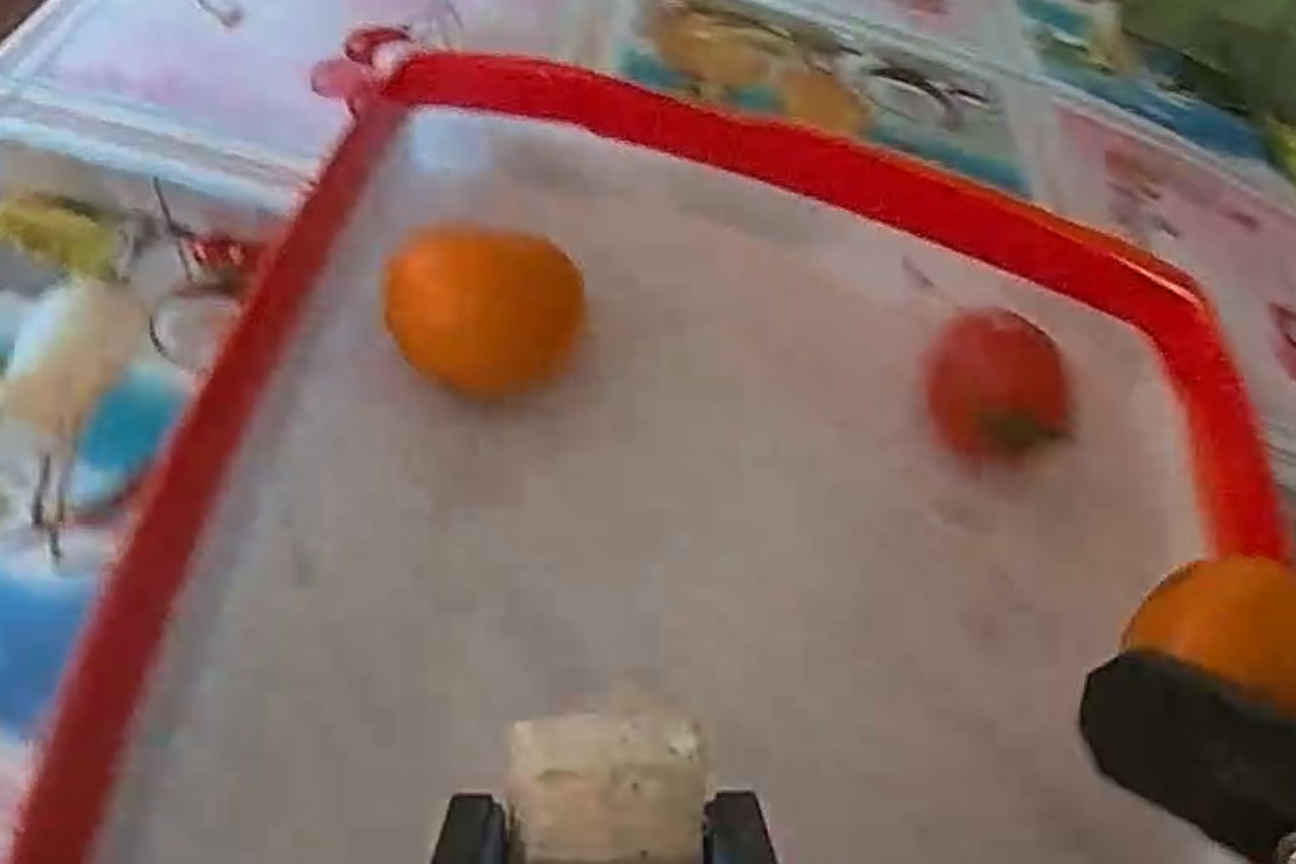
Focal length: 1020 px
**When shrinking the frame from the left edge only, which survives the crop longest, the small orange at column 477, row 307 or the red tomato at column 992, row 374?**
the red tomato

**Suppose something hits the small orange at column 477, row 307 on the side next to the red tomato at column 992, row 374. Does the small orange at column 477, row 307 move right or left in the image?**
left

